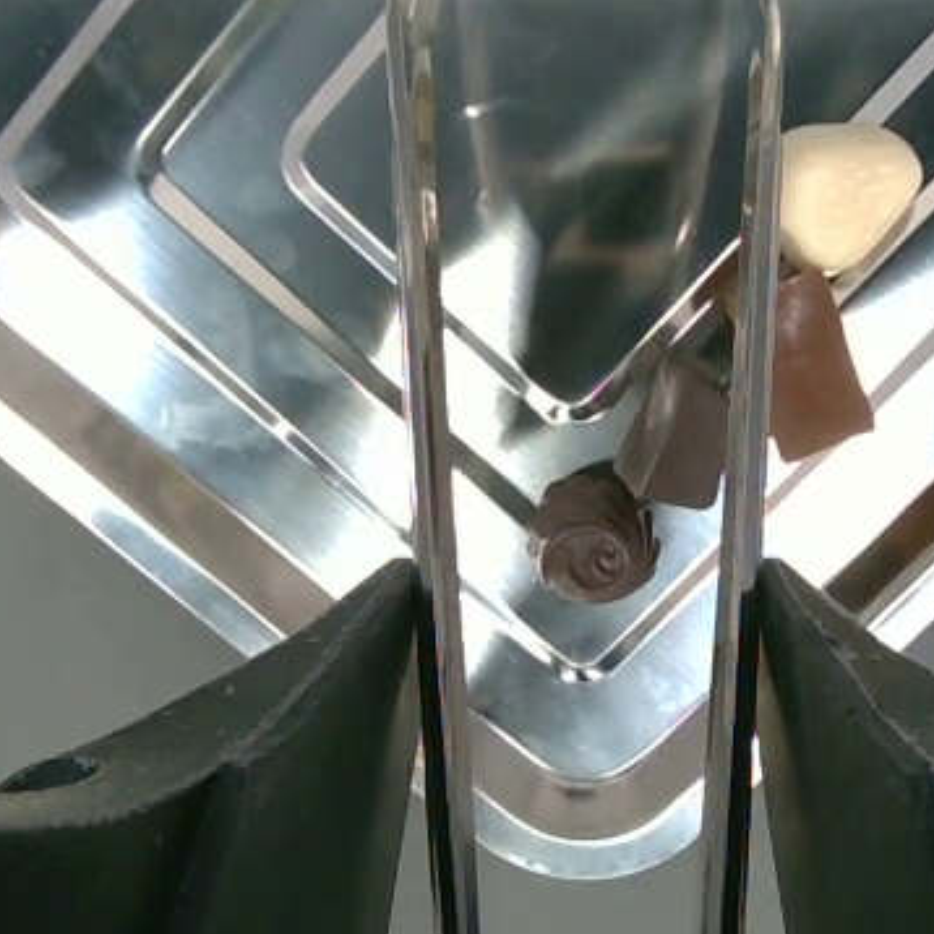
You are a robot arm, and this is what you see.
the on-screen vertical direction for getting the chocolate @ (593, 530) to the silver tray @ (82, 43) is up
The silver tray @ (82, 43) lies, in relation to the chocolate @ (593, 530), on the left side of it in the image.
